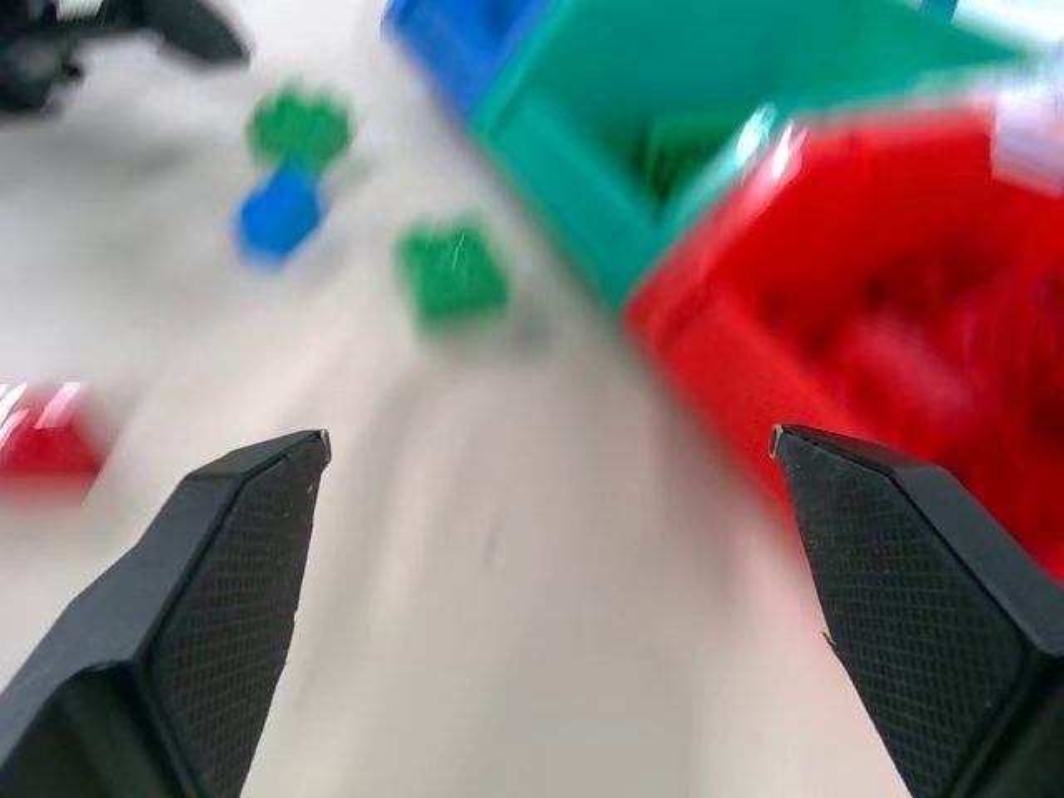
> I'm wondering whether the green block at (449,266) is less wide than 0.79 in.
No.
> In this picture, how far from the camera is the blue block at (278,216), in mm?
233 mm or so.
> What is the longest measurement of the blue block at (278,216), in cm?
I make the blue block at (278,216) about 3.5 cm.
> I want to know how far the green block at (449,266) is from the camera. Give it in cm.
21.9 cm, roughly.
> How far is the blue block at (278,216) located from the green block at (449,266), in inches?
The distance is about 2.7 in.
